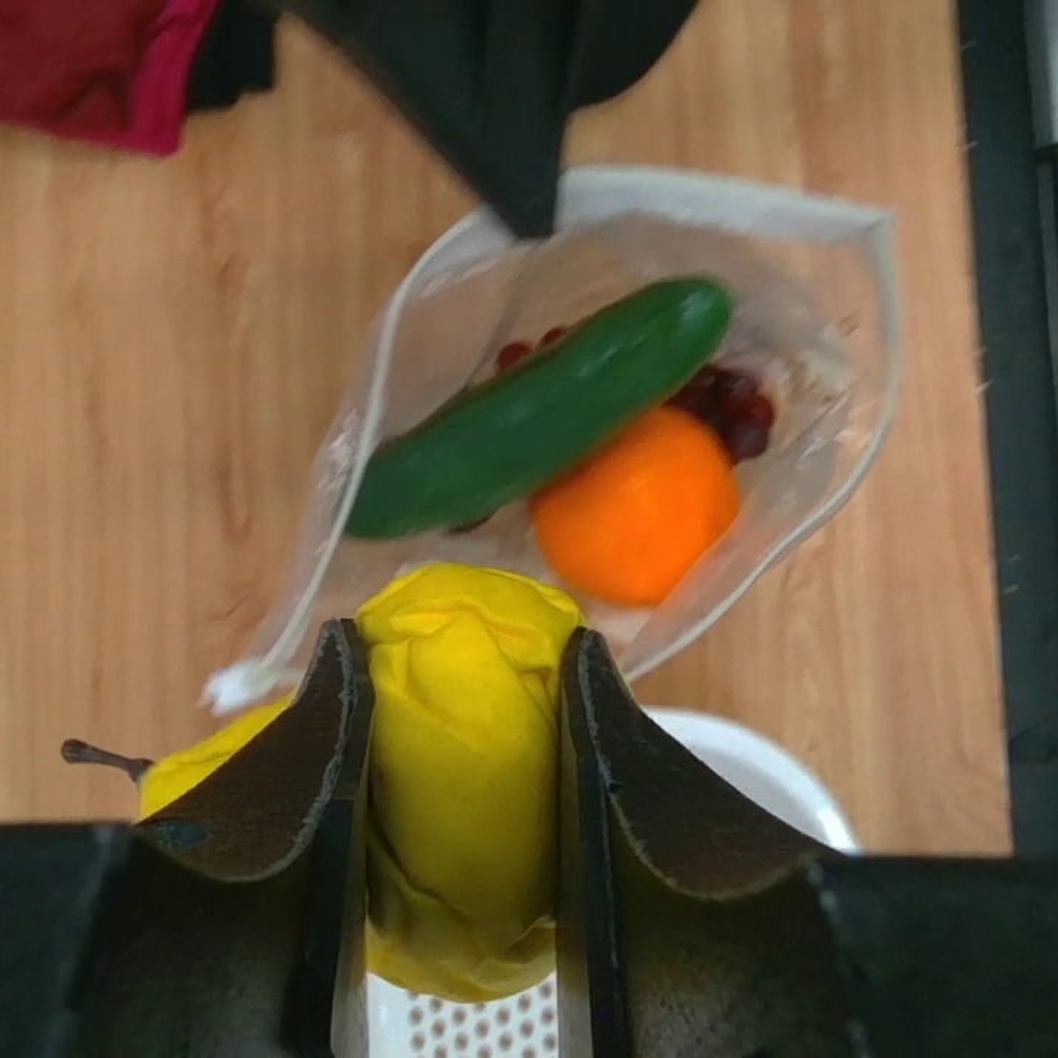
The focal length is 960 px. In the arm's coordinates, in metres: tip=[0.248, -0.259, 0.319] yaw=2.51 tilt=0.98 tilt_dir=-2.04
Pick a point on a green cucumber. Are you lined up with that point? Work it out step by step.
Green cucumber: at (535, 407)
Spot straight below the gripper: (480, 659)
Error right in the image ≈ -0.021 m, after correcting for the viewing angle (in raw pixels, the point is right of the landing spot)
Error up in the image ≈ 0.074 m
Image right, in the arm's axes = (cos(yaw), sin(yaw)) = (cos(2.51), sin(2.51)) = (-0.807, 0.590)
Image up, in the arm's axes = (-sin(yaw), cos(yaw)) = (-0.590, -0.807)
Move = error right · image right + error up · image up = -0.021 · (-0.807, 0.590) + 0.074 · (-0.590, -0.807) = (-0.027, -0.072) m
Target = tip + move = (0.248, -0.259) + (-0.027, -0.072) = (0.221, -0.331) m
Length of the move = √((-0.027)² + (-0.072)²) = 0.077 m
Lined up (within 0.02 m)? 0.077 ≥ 0.02, so no
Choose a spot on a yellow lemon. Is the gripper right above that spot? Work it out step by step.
Yellow lemon: at (469, 728)
Spot straight below the gripper: (480, 659)
Error right in the image ≈ 0.005 m
Error up in the image ≈ -0.007 m
Image right, in the arm's axes = (cos(yaw), sin(yaw)) = (cos(2.51), sin(2.51)) = (-0.807, 0.590)
Image up, in the arm's axes = (-sin(yaw), cos(yaw)) = (-0.590, -0.807)
Move = error right · image right + error up · image up = 0.005 · (-0.807, 0.590) + (-0.007) · (-0.590, -0.807) = (0.000, 0.009) m
Target = tip + move = (0.248, -0.259) + (0.000, 0.009) = (0.248, -0.250) m
Length of the move = √(0.000² + 0.009²) = 0.009 m
Lined up (within 0.02 m)? 0.009 < 0.02, so yes
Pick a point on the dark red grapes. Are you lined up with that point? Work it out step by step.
Dark red grapes: at (735, 404)
Spot straight below the gripper: (480, 659)
Error right in the image ≈ 0.044 m
Error up in the image ≈ 0.088 m
Image right, in the arm's axes = (cos(yaw), sin(yaw)) = (cos(2.51), sin(2.51)) = (-0.807, 0.590)
Image up, in the arm's axes = (-sin(yaw), cos(yaw)) = (-0.590, -0.807)
Move = error right · image right + error up · image up = 0.044 · (-0.807, 0.590) + 0.088 · (-0.590, -0.807) = (-0.087, -0.045) m
Target = tip + move = (0.248, -0.259) + (-0.087, -0.045) = (0.161, -0.304) m
Length of the move = √((-0.087)² + (-0.045)²) = 0.098 m
Lined up (within 0.02 m)? 0.098 ≥ 0.02, so no
